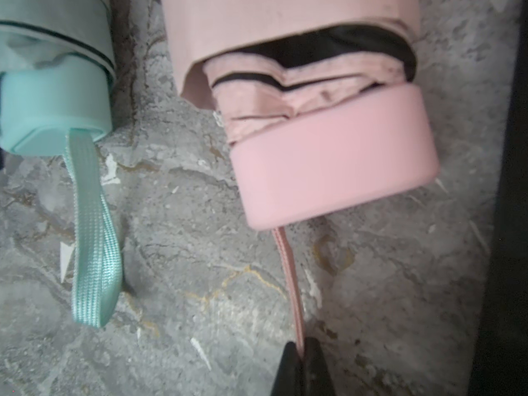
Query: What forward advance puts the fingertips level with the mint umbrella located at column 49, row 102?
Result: 36 mm
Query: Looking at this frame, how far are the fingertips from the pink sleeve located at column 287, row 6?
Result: 96 mm
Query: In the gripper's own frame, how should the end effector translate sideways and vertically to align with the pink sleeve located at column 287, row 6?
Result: 5 mm left, then 96 mm up
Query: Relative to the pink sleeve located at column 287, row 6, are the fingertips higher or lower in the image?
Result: lower
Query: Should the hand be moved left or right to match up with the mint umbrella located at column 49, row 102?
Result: left
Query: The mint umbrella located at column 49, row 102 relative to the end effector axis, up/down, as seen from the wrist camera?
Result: 72 mm up
